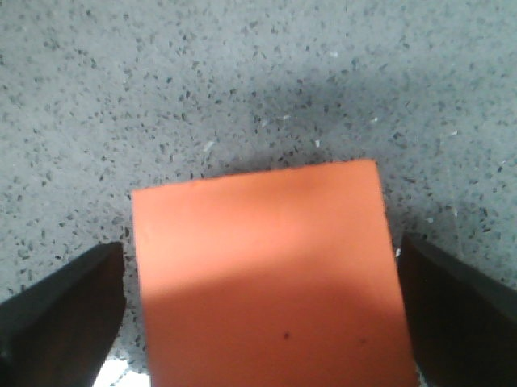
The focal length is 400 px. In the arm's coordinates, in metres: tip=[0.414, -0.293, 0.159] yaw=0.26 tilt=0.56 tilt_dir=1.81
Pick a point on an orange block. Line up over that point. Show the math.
Orange block: pixel (270, 288)
Where the gripper would land: (257, 290)
Gap right in the picture ≈ 0.002 m
Gap up in the picture ≈ 0.003 m
Picture right, in the arm's axes = (cos(yaw), sin(yaw)) = (cos(0.26), sin(0.26)) = (0.966, 0.257)
Picture up, in the arm's axes = (-sin(yaw), cos(yaw)) = (-0.257, 0.966)
Move = gap right × picture right + gap up × picture up = 0.002 × (0.966, 0.257) + 0.003 × (-0.257, 0.966) = (0.001, 0.003) m
Goal = tip + move = (0.414, -0.293) + (0.001, 0.003) = (0.415, -0.290) m
Length of the move = √(0.001² + 0.003²) = 0.003 m
Already lined up (within 0.02 m)? 0.003 < 0.02, so yes
